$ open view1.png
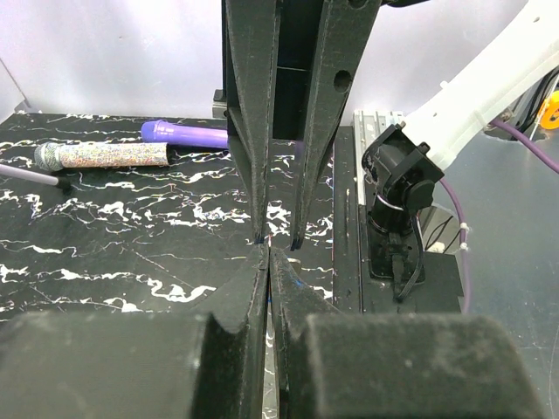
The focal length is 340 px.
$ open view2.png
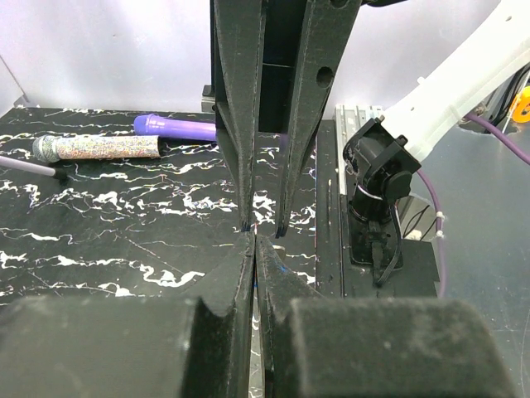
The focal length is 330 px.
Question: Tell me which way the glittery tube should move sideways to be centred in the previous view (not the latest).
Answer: Right.

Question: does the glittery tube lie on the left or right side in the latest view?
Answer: Left.

